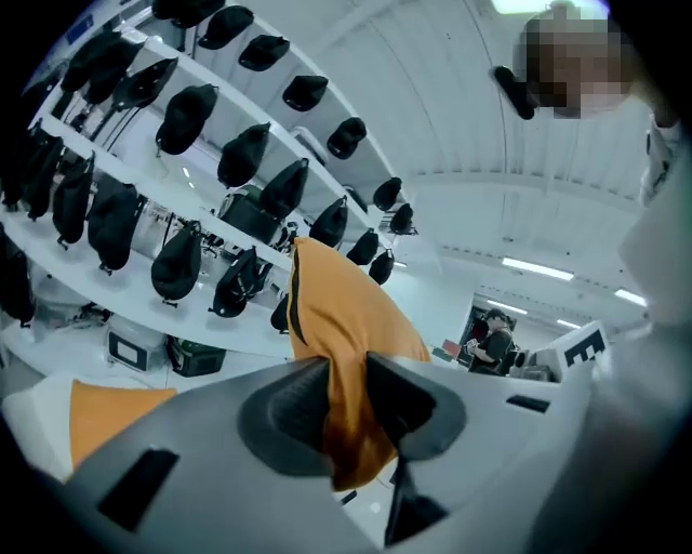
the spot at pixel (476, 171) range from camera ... 1.46 m
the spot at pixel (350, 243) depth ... 1.46 m
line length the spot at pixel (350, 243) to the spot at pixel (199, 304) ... 1.20 m
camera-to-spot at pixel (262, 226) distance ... 0.72 m
